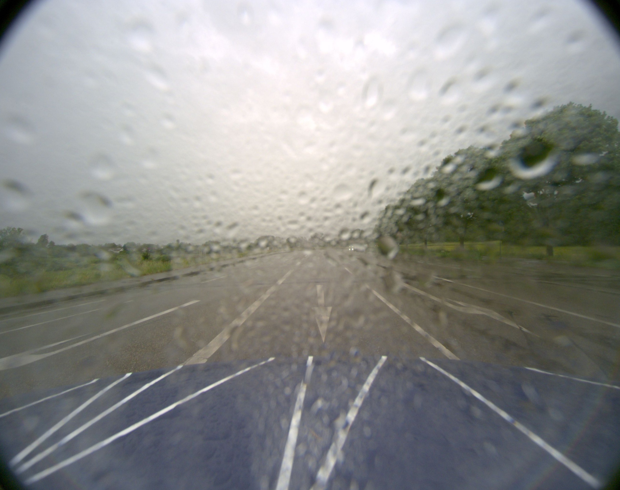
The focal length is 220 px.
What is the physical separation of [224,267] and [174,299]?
459 inches

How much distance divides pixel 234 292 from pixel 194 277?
308 inches

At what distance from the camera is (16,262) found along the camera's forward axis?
28.0 meters

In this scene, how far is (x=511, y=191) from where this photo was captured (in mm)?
15716

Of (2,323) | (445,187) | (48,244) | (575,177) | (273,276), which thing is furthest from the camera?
(48,244)

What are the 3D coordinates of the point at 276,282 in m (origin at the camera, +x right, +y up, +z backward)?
(-1.61, -1.61, -10.02)

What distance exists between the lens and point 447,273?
36.5 ft

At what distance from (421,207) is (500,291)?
2290cm

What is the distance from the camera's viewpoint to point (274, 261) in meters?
23.0

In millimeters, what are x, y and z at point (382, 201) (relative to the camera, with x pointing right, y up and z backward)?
(11053, 7169, -33704)

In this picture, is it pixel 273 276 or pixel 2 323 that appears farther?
pixel 273 276

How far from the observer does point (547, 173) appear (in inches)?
561

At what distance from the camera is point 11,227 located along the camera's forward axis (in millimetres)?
28573

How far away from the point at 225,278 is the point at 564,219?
62.4m

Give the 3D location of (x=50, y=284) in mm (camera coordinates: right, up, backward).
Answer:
(-11995, -1699, -10017)

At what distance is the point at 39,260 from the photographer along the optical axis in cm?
3168

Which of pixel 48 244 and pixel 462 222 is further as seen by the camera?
pixel 48 244

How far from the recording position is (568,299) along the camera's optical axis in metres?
5.95

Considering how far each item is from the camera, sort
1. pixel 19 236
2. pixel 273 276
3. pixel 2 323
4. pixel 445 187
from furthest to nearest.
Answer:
pixel 19 236 → pixel 445 187 → pixel 273 276 → pixel 2 323

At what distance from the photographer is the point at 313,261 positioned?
805 inches

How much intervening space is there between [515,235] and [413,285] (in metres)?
64.2

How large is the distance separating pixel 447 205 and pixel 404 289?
819 inches
